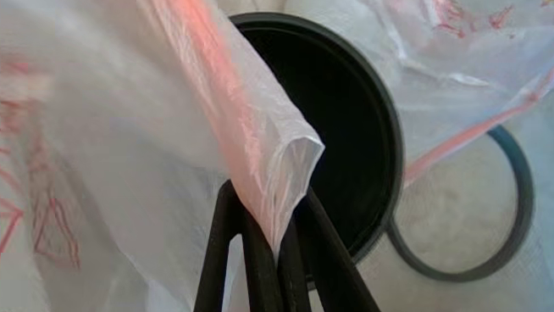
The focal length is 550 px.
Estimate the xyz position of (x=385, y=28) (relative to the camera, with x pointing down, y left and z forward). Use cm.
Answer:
(-16.6, -13.9, 76.0)

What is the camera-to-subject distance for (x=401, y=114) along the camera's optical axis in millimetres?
727

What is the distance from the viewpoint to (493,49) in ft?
2.287

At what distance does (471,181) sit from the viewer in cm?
89.0

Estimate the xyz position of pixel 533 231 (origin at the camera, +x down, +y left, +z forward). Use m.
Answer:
(0.124, -0.410, 0.919)

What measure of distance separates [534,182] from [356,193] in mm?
498

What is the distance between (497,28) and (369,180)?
286 millimetres

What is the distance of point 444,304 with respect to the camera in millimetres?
858

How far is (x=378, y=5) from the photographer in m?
0.755

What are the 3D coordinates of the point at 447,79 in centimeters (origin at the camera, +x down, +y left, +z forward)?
(-9.5, -21.2, 73.1)

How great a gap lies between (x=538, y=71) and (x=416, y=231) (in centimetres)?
29.6

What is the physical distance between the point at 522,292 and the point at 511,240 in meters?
0.089

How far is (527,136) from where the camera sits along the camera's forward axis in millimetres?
929

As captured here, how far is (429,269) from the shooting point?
0.851m

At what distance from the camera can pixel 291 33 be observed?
504mm

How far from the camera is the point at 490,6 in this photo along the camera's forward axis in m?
0.915
